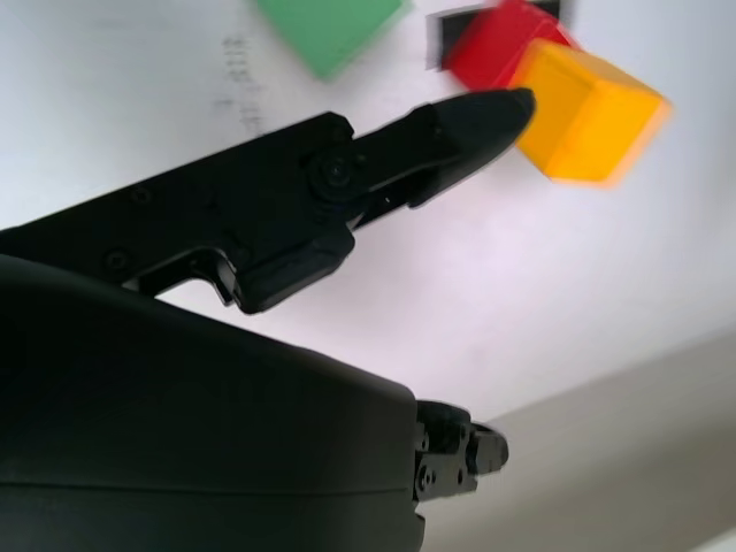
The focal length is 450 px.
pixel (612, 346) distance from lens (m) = 0.71
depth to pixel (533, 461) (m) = 0.93
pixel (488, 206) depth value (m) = 0.37
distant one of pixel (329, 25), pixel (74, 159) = pixel (74, 159)
